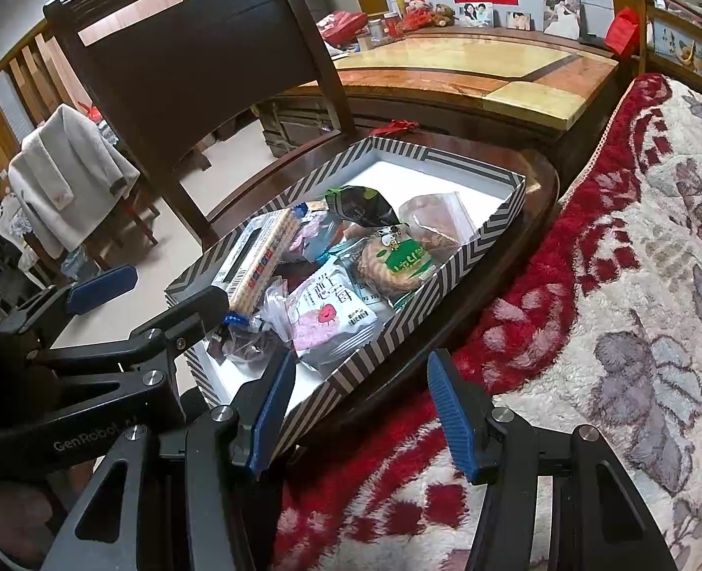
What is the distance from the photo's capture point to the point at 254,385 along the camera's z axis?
9.3 centimetres

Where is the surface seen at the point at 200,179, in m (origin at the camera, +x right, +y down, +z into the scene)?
(-0.987, -0.689, 1.765)

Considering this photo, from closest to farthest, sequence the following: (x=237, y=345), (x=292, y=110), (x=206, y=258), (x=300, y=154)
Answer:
(x=237, y=345)
(x=206, y=258)
(x=300, y=154)
(x=292, y=110)

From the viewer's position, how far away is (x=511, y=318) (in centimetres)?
21.9

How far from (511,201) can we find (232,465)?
10.63 inches

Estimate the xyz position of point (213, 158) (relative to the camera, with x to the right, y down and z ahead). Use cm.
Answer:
(-100.1, -91.6, 194.5)

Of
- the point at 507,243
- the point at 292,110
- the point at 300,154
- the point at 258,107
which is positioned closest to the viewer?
the point at 507,243

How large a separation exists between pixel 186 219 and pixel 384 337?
366mm

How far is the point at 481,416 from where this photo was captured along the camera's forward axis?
0.252ft

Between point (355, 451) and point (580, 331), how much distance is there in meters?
0.194

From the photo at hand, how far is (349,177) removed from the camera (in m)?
0.387

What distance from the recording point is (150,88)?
0.968ft

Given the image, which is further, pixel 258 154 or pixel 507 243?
pixel 258 154

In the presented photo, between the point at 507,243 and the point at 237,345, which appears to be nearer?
the point at 237,345

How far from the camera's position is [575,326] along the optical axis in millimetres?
193

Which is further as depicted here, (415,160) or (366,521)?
(415,160)

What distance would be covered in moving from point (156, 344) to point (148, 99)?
0.410 meters

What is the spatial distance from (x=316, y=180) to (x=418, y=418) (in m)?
0.292

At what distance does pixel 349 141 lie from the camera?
486mm

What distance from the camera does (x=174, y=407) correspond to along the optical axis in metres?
0.079

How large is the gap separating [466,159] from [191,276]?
0.324m

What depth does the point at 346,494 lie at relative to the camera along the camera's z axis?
175 millimetres

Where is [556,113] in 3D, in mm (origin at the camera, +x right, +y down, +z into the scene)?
(335, -282, 361)
